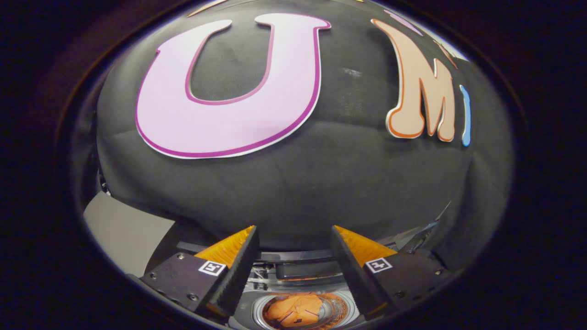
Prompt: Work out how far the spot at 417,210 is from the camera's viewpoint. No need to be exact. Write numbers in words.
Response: eleven inches

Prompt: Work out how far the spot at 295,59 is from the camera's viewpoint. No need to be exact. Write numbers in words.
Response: five inches

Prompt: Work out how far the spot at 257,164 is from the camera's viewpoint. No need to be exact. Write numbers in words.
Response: seven inches

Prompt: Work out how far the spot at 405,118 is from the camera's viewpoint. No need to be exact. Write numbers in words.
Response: seven inches

